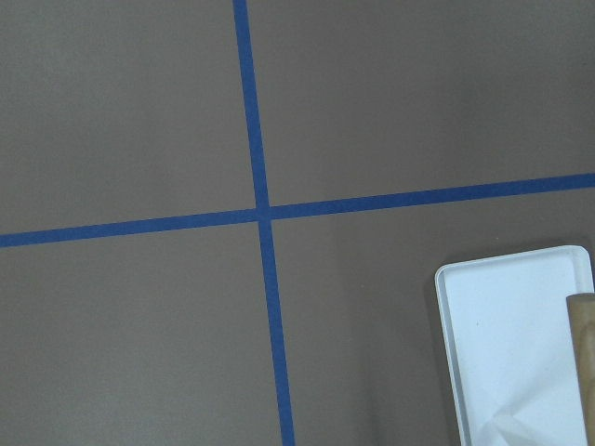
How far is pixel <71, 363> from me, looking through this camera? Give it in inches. 13.5 inches
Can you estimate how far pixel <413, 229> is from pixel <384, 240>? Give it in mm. 22 millimetres
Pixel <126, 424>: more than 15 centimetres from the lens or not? yes
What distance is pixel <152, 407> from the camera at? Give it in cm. 33.9 centimetres
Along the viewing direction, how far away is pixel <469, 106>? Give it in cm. 30.8 centimetres
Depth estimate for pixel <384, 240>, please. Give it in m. 0.317 metres
